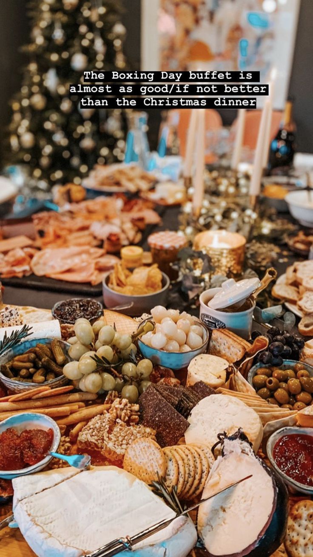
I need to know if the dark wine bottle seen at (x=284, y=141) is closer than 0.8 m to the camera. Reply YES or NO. NO
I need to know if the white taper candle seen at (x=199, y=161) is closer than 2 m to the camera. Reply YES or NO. YES
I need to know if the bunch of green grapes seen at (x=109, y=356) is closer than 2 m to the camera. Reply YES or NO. YES
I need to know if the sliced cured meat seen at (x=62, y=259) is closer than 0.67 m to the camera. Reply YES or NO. NO
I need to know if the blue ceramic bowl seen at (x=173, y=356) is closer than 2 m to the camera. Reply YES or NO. YES
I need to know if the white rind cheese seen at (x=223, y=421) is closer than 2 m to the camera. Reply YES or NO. YES
